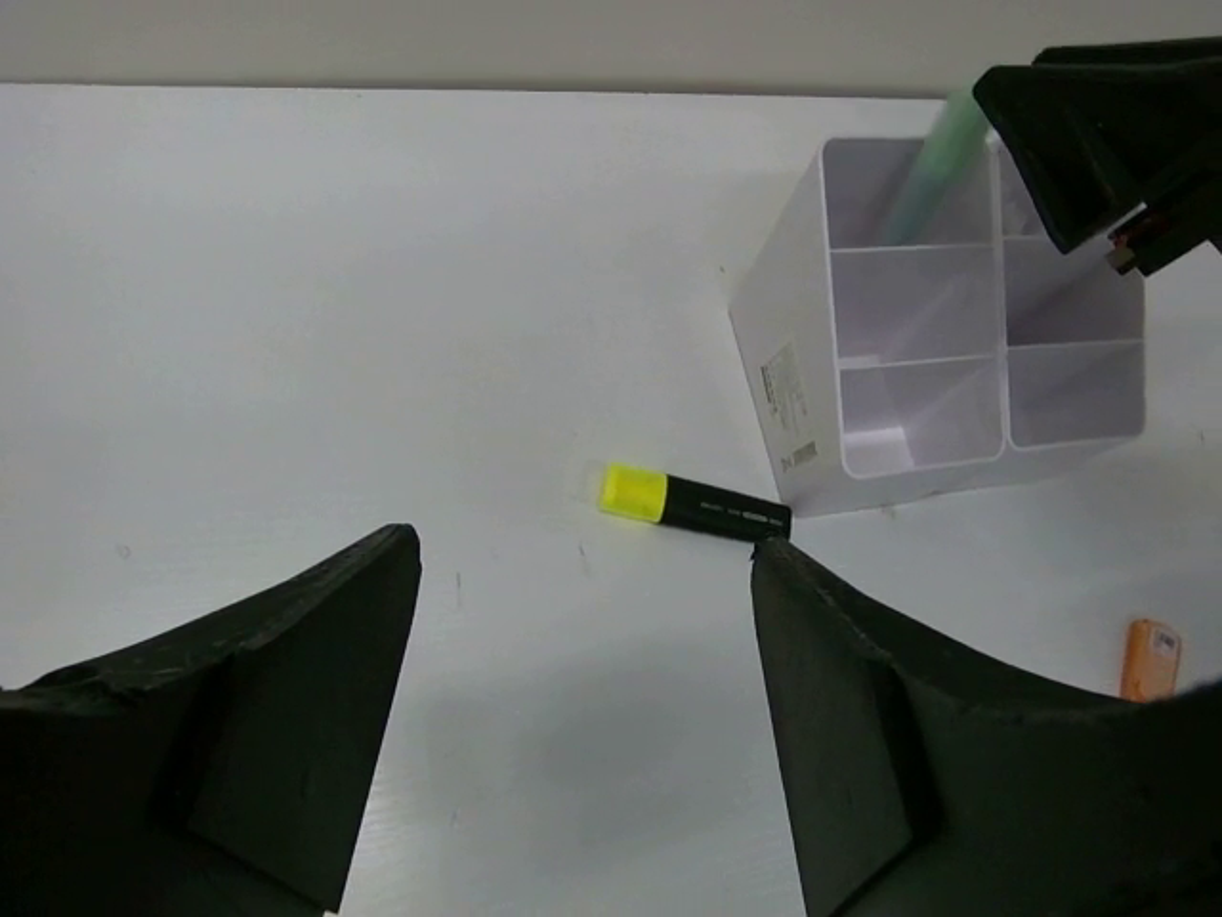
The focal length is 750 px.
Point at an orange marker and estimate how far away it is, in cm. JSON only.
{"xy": [1152, 654], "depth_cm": 42.2}
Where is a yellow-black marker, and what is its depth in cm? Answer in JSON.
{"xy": [642, 495], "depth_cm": 39.0}
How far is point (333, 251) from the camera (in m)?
0.421
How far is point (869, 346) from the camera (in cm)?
45.5
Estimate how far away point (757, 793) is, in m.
0.362
